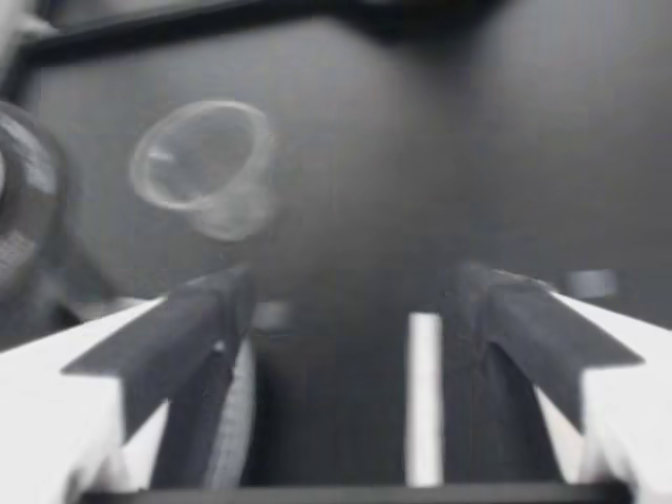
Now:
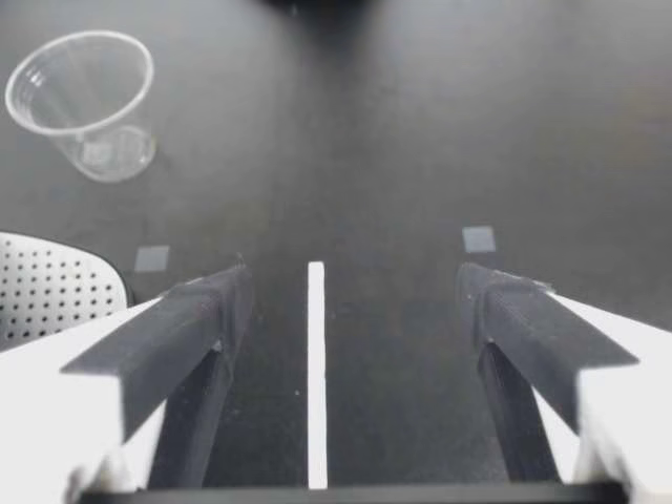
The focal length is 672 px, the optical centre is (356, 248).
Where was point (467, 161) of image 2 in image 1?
[575, 198]
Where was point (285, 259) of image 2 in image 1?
[394, 312]
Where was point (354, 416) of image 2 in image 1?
[469, 473]
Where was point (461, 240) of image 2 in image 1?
[572, 285]
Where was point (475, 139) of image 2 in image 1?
[582, 173]
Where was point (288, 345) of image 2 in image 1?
[401, 401]
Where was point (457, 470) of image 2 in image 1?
out of view
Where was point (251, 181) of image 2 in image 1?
[358, 232]
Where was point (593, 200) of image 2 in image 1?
out of view
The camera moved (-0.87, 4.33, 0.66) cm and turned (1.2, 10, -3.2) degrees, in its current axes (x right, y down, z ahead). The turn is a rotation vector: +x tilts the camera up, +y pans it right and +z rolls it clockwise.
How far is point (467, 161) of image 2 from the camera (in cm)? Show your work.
Same point in image 1: (575, 198)
Lens distortion: small
Corrected for the turn = (575, 198) rotated by (-1.2, -10, 3.2) degrees = (453, 222)
Shift in y = 222 - 161 = 61 px
Pixels from centre = 222 - 248 = -26 px
Depth = (focal length · move down - pixels from centre · move ahead) / shift = (672 · 4.33 - (-26) · 0.66) / 61 = (2909.76 - (-17.16)) / 61 = 2926.92 / 61 = 48.0 cm
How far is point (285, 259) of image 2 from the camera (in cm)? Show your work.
Same point in image 1: (394, 312)
Lens distortion: small
Corrected for the turn = (394, 312) rotated by (-1.2, -10, 3.2) degrees = (272, 325)
Shift in y = 325 - 259 = 66 px
Pixels from centre = 325 - 248 = 77 px
Depth = (focal length · move down - pixels from centre · move ahead) / shift = (672 · 4.33 - 77 · 0.66) / 66 = (2909.76 - 50.82) / 66 = 2858.94 / 66 = 43.3 cm
